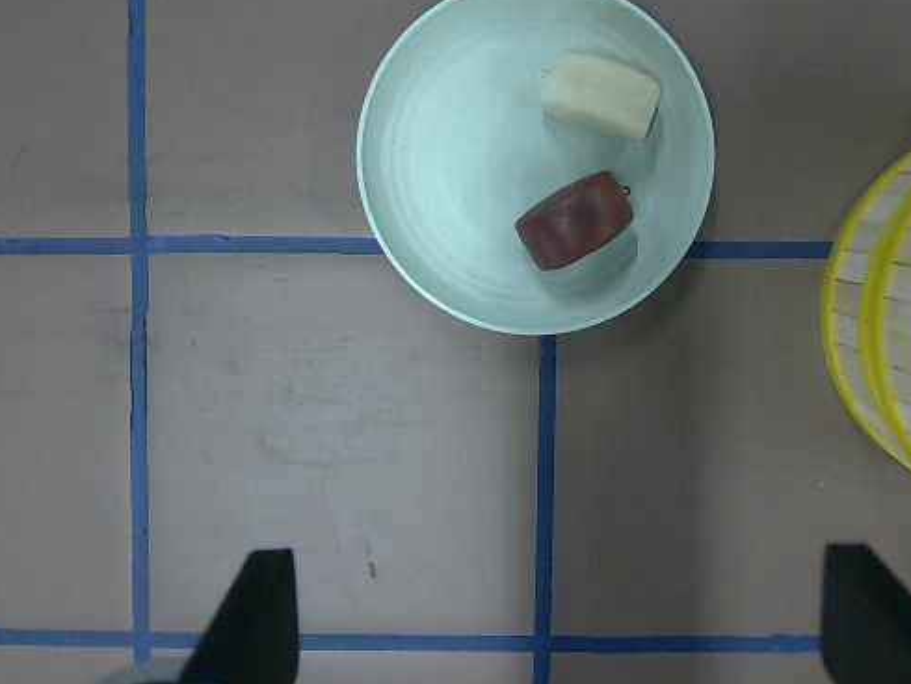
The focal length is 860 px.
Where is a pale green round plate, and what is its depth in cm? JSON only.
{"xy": [458, 145], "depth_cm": 49.9}
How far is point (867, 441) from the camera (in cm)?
51.4
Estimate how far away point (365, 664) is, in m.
0.516
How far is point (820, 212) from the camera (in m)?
0.508
